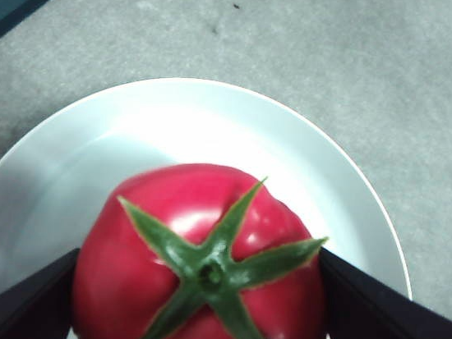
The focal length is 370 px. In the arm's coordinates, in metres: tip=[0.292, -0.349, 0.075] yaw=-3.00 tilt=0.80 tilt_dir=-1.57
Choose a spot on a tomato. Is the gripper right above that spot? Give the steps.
Tomato: pixel (196, 269)
Spot straight below the gripper: (201, 256)
Gap right in the image ~ -0.007 m
Gap up in the image ~ -0.010 m
Image right, in the arm's axes = (cos(yaw), sin(yaw)) = (cos(-3.00), sin(-3.00)) = (-0.990, -0.141)
Image up, in the arm's axes = (-sin(yaw), cos(yaw)) = (0.141, -0.990)
Move = gap right * image right + gap up * image up = -0.007 * (-0.990, -0.141) + (-0.010) * (0.141, -0.990) = (0.006, 0.011) m
New position = tip + move = (0.292, -0.349) + (0.006, 0.011) = (0.298, -0.338) m
Distance to move = sqrt(0.006**2 + 0.011**2) = 0.013 m
Lined up (within 0.02 m)? 0.013 < 0.02, so yes
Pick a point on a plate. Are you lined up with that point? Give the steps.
Plate: pixel (34, 209)
Spot straight below the gripper: (201, 256)
Gap right in the image ~ -0.065 m
Gap up in the image ~ 0.025 m
Image right, in the arm's axes = (cos(yaw), sin(yaw)) = (cos(-3.00), sin(-3.00)) = (-0.990, -0.141)
Image up, in the arm's axes = (-sin(yaw), cos(yaw)) = (0.141, -0.990)
Move = gap right * image right + gap up * image up = -0.065 * (-0.990, -0.141) + 0.025 * (0.141, -0.990) = (0.068, -0.016) m
New position = tip + move = (0.292, -0.349) + (0.068, -0.016) = (0.360, -0.365) m
Distance to move = sqrt(0.068**2 + (-0.016)**2) = 0.070 m
Lined up (within 0.02 m)? 0.070 >= 0.02, so no
